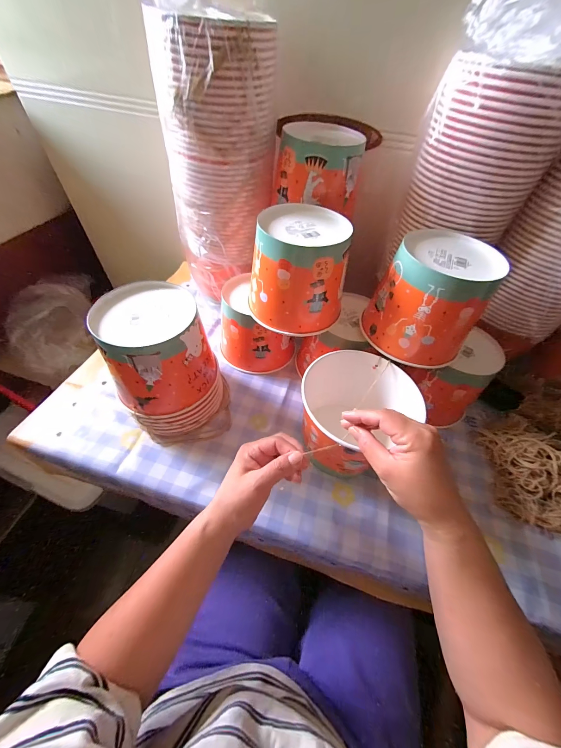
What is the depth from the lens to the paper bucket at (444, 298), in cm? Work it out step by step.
Opposite edges: (467, 235), (395, 360)
Real size across the line of sight ≈ 21.3 cm
Size in pixels = √((467 - 395)² + (360 - 235)²) = 144 px
Focal length ≈ 280 px
Distance from the camera = focal length × real size / size in pixels = 280 × 21.3 / 144 = 41.4 cm
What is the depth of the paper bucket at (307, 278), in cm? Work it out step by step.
Opposite edges: (300, 203), (300, 336)
Real size across the line of sight ≈ 20.4 cm
Size in pixels = 336 - 203 = 133 px
Distance from the camera = focal length × real size / size in pixels = 280 × 20.4 / 133 = 42.9 cm
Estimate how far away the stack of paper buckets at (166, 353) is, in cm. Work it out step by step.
Opposite edges: (129, 283), (189, 441)
Real size across the line of sight ≈ 26.1 cm
Size in pixels = √((189 - 129)² + (441 - 283)²) = 169 px
Distance from the camera = focal length × real size / size in pixels = 280 × 26.1 / 169 = 43.2 cm
